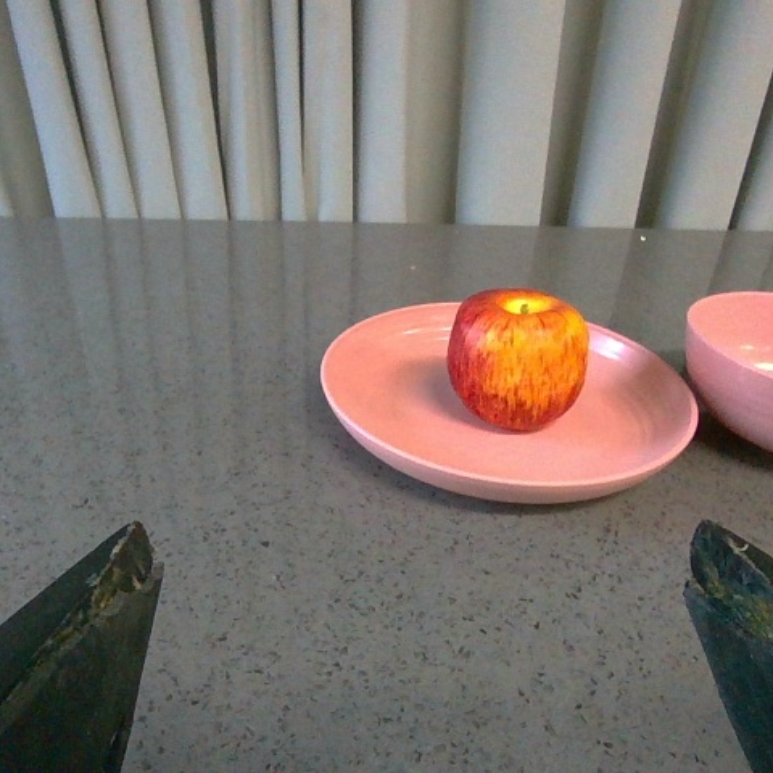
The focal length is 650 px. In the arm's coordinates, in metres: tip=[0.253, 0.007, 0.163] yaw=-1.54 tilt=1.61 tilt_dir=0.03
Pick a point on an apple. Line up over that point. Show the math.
Apple: at (519, 342)
Going straight down, the gripper lands: below the picture
Error right in the picture ≈ 0.072 m
Error up in the picture ≈ 0.200 m
Picture right, in the arm's axes = (cos(yaw), sin(yaw)) = (cos(-1.54), sin(-1.54)) = (0.031, -1.000)
Picture up, in the arm's axes = (-sin(yaw), cos(yaw)) = (1.000, 0.031)
Move = error right × picture right + error up × picture up = 0.072 × (0.031, -1.000) + 0.200 × (1.000, 0.031) = (0.202, -0.066) m
Target = tip + move = (0.253, 0.007) + (0.202, -0.066) = (0.455, -0.059) m
Distance to move = √(0.202² + (-0.066)²) = 0.213 m
Lined up already (within 0.02 m)? 0.213 ≥ 0.02, so no
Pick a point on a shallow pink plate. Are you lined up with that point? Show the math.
Shallow pink plate: at (630, 422)
Going straight down, the gripper lands: below the picture
Error right in the picture ≈ 0.143 m
Error up in the picture ≈ 0.213 m
Picture right, in the arm's axes = (cos(yaw), sin(yaw)) = (cos(-1.54), sin(-1.54)) = (0.031, -1.000)
Picture up, in the arm's axes = (-sin(yaw), cos(yaw)) = (1.000, 0.031)
Move = error right × picture right + error up × picture up = 0.143 × (0.031, -1.000) + 0.213 × (1.000, 0.031) = (0.217, -0.136) m
Target = tip + move = (0.253, 0.007) + (0.217, -0.136) = (0.470, -0.129) m
Distance to move = √(0.217² + (-0.136)²) = 0.256 m
Lined up (within 0.02 m)? 0.256 ≥ 0.02, so no
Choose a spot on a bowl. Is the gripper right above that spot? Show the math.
Bowl: at (768, 342)
Going straight down, the gripper lands: below the picture
Error right in the picture ≈ 0.245 m
Error up in the picture ≈ 0.273 m
Picture right, in the arm's axes = (cos(yaw), sin(yaw)) = (cos(-1.54), sin(-1.54)) = (0.031, -1.000)
Picture up, in the arm's axes = (-sin(yaw), cos(yaw)) = (1.000, 0.031)
Move = error right × picture right + error up × picture up = 0.245 × (0.031, -1.000) + 0.273 × (1.000, 0.031) = (0.281, -0.237) m
Target = tip + move = (0.253, 0.007) + (0.281, -0.237) = (0.534, -0.230) m
Distance to move = √(0.281² + (-0.237)²) = 0.368 m
Lined up (within 0.02 m)? 0.368 ≥ 0.02, so no
